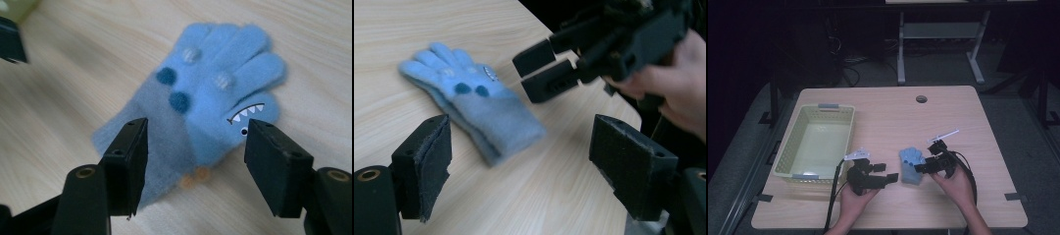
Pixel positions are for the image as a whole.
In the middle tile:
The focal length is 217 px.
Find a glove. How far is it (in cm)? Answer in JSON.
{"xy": [474, 107], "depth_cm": 18.0}
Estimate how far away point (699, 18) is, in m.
0.150
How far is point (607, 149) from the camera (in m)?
0.087
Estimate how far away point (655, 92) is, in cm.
17.9
